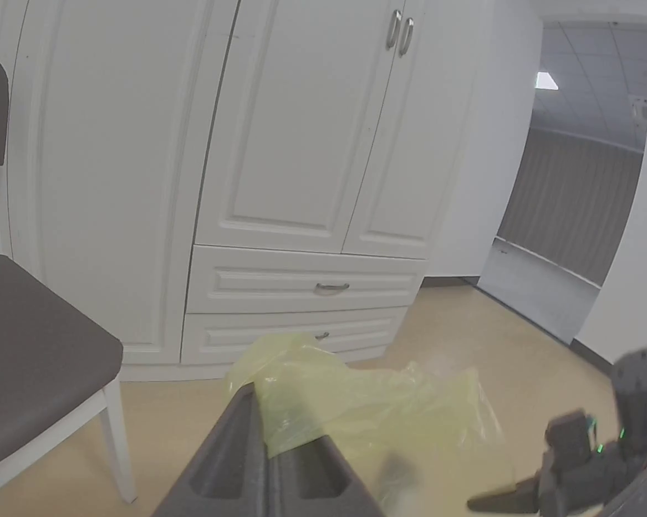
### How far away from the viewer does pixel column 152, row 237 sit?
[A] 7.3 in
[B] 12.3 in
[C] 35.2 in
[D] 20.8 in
[D]

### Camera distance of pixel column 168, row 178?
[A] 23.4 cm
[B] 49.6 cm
[B]

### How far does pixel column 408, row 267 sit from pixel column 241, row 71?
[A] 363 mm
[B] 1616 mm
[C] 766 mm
[C]

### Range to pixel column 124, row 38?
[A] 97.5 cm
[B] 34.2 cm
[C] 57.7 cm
[B]

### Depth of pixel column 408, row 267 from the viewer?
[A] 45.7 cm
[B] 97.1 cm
[B]

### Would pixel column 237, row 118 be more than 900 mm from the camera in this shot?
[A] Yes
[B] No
[B]

